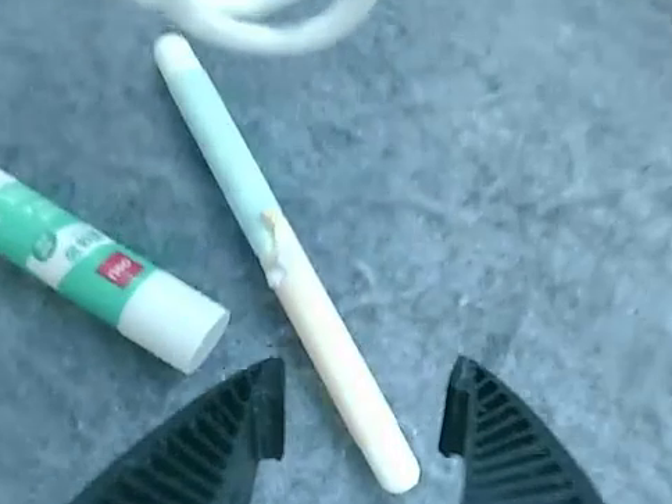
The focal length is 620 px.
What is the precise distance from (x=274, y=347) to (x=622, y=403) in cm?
9.7

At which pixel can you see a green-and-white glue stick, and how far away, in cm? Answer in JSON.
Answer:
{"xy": [79, 265], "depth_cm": 16.0}

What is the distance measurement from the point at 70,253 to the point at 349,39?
10.4 cm

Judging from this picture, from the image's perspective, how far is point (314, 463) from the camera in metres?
0.169

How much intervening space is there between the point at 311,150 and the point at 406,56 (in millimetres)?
42

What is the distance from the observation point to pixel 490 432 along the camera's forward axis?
0.103 m

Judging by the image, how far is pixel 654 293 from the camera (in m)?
0.177

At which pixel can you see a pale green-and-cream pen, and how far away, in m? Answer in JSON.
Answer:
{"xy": [279, 260], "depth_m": 0.169}

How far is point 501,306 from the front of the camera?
6.96 inches

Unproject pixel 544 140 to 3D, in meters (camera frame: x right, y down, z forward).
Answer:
(0.062, -0.033, 0.187)

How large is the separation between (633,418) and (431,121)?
0.101 m

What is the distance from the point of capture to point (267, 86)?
191 millimetres

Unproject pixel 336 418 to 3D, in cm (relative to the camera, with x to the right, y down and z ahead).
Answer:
(0.0, 4.6, 17.2)

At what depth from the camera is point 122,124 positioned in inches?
7.46

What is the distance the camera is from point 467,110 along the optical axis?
19.0 centimetres

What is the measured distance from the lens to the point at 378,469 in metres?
0.163
